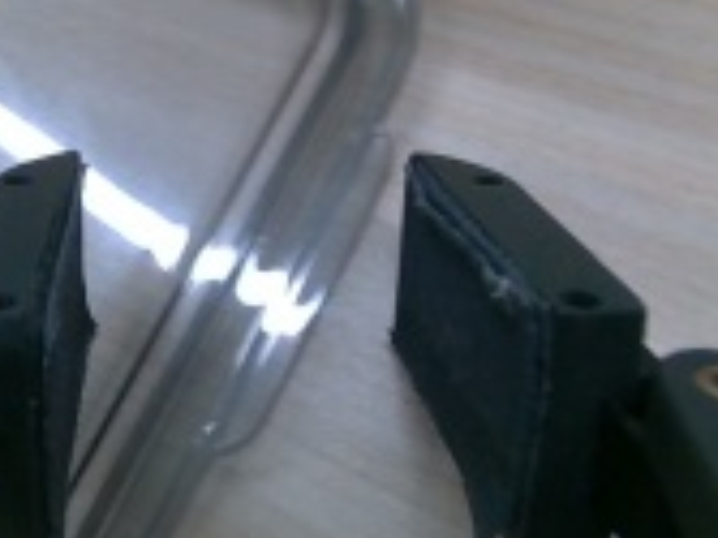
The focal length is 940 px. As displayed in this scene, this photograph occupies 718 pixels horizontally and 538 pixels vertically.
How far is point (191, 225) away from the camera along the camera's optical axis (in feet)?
0.392

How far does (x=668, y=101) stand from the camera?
0.411ft

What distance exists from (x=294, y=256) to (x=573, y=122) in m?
0.039

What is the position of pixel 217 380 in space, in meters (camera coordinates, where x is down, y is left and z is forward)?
(0.013, 0.017, 0.113)

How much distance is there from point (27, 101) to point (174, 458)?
5.4 cm

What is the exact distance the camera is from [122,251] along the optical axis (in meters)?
0.118

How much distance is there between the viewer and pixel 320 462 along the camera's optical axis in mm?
111

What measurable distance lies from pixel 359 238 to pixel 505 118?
0.081 feet

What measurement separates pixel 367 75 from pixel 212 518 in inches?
2.36

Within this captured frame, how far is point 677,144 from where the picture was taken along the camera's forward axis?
4.85 inches

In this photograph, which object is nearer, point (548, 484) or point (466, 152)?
point (548, 484)

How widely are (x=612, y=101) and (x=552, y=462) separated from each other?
61 mm

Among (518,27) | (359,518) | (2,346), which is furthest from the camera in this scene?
(518,27)

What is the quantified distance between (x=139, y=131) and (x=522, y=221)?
60mm

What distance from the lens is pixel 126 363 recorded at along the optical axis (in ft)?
0.374

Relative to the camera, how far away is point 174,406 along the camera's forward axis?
0.368 feet

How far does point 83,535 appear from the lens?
0.108 m

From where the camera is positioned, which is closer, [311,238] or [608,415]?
[608,415]

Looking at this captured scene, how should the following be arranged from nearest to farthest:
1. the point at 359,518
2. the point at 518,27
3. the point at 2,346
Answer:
the point at 2,346 → the point at 359,518 → the point at 518,27

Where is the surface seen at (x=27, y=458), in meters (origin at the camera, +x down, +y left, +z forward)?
(0.014, 0.025, 0.068)

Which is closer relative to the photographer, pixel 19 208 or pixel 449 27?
pixel 19 208

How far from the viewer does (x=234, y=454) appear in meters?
0.111

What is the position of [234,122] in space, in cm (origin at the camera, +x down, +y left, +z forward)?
(-2.0, 1.7, 12.4)
